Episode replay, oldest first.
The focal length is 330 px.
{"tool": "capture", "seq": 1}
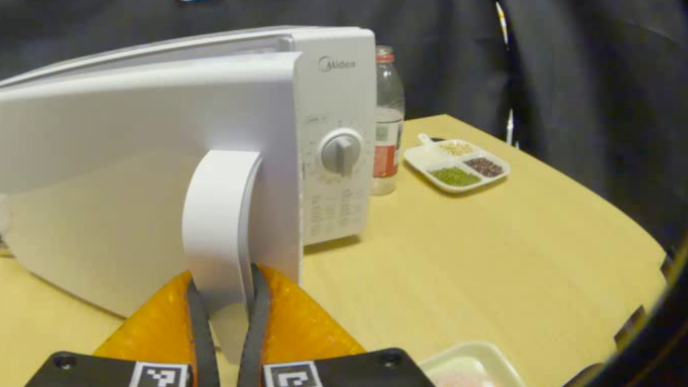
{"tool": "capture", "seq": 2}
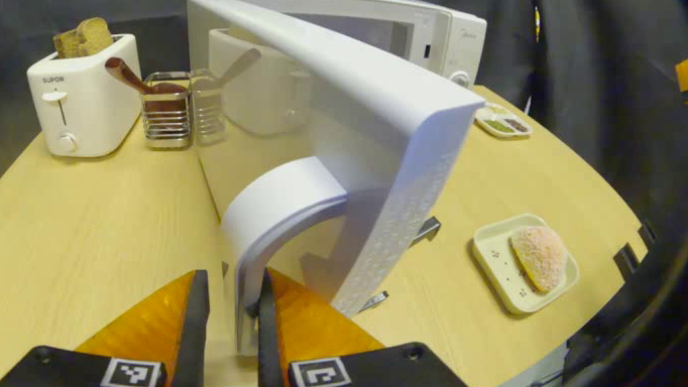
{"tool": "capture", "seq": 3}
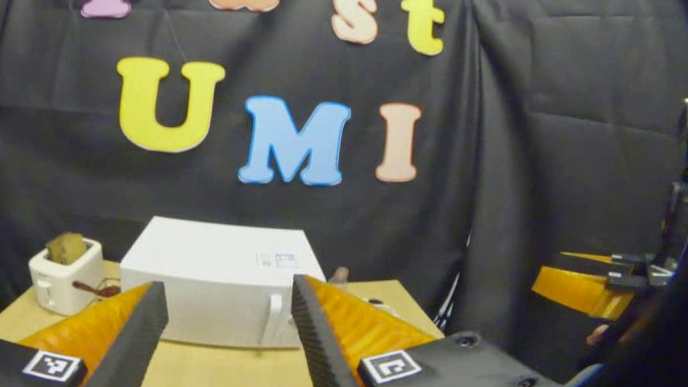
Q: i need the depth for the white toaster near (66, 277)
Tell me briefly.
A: 21.0 in or so.
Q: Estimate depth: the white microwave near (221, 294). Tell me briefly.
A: About 24.2 in.
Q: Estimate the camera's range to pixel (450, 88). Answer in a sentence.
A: Pixel (450, 88) sits about 51.3 in away.
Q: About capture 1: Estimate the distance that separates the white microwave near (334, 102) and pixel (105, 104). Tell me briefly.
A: Roughly 8.0 in.
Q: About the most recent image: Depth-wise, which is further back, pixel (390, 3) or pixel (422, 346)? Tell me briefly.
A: Pixel (390, 3), I'd say.
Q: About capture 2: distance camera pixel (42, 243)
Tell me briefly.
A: Maybe 9.7 in.
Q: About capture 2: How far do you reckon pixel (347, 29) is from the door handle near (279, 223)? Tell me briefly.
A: Approximately 17.1 in.
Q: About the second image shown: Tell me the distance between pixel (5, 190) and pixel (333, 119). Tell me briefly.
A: Straight line: 19.7 in.
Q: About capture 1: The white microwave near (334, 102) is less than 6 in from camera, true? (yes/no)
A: No
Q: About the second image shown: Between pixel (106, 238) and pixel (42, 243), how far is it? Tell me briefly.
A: Close to 3.3 in.
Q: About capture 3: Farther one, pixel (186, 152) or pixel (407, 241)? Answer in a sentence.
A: Pixel (407, 241) is the more distant one.
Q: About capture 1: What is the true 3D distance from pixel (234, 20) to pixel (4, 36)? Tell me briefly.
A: Best guess: 23.4 in.
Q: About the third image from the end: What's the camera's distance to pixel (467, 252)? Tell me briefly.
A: Maybe 15.4 in.
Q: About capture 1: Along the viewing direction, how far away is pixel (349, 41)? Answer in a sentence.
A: Its depth is about 9.8 in.
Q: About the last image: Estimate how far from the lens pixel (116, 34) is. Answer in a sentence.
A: The camera is 29.2 in from pixel (116, 34).
